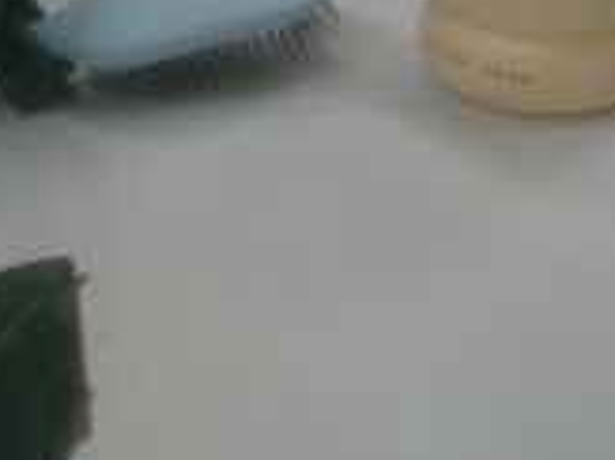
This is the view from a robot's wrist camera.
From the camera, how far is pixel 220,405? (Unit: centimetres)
Close to 21.2 cm.

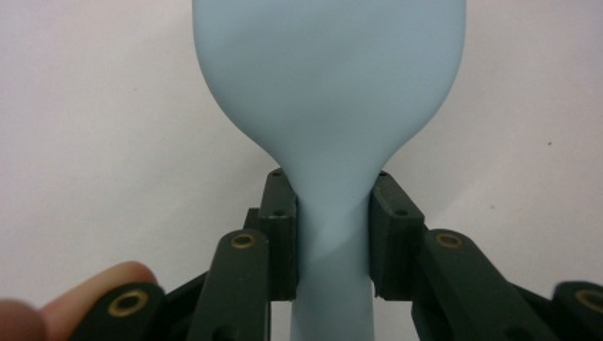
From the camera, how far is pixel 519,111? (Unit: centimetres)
Close to 18.4 cm.

